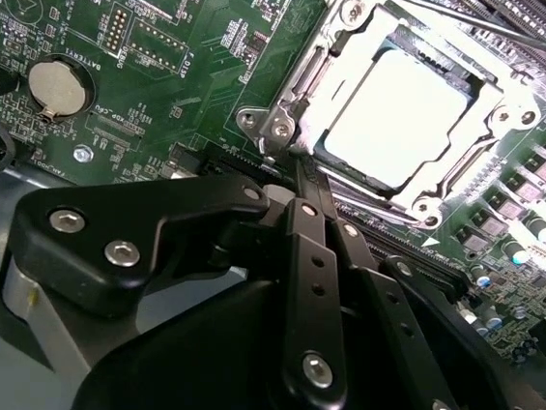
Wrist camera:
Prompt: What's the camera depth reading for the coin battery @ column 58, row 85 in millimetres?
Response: 139 mm

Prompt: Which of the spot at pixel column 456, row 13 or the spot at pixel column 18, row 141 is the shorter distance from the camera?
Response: The spot at pixel column 456, row 13

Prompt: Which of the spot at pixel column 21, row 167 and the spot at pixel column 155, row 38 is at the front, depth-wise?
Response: The spot at pixel column 155, row 38

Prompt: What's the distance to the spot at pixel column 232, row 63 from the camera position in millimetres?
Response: 140 mm

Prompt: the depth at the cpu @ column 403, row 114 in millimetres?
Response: 141 mm

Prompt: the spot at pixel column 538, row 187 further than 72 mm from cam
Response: Yes

